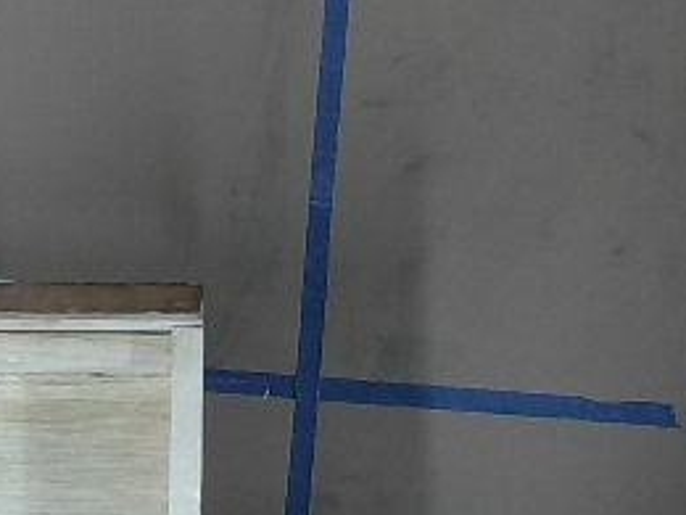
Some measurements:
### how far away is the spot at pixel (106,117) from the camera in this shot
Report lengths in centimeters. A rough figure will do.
51

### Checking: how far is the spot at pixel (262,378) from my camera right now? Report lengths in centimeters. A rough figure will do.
51

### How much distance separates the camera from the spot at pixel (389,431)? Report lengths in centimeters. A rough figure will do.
51

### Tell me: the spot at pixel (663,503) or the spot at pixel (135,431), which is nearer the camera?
spot at pixel (135,431)

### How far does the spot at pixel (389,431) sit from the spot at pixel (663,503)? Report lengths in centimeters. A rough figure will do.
12

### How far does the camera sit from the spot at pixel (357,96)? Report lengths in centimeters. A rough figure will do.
52

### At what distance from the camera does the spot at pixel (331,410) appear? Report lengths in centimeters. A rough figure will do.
51

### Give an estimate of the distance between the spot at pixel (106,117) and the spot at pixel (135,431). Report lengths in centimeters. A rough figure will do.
16

